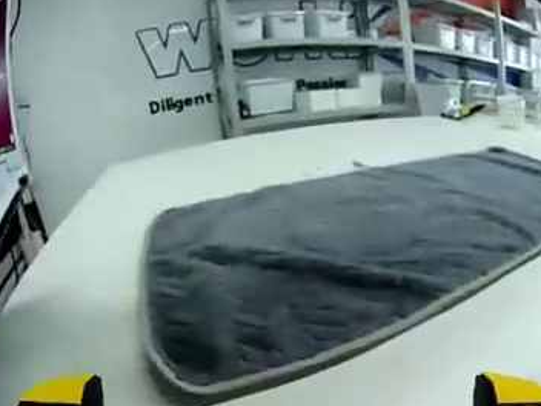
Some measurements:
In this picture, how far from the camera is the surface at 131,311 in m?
0.24

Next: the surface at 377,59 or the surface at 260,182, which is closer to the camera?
surface at 260,182

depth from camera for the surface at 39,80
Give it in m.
1.97

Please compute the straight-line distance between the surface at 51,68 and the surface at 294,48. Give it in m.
2.10

